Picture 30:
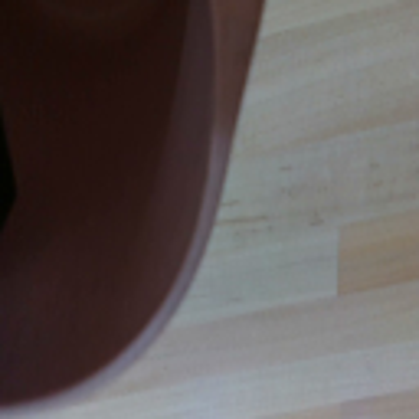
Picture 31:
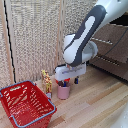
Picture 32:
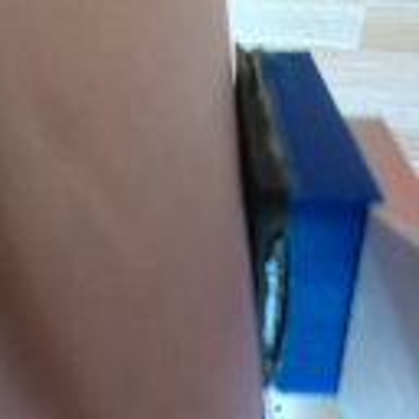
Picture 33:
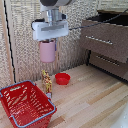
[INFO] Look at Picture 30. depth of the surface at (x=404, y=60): 0.150 m
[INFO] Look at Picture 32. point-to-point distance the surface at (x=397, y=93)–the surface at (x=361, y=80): 0.045 m
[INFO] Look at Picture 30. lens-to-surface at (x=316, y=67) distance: 0.150 m
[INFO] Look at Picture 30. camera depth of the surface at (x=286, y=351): 0.219 m
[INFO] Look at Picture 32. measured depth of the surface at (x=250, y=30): 0.404 m
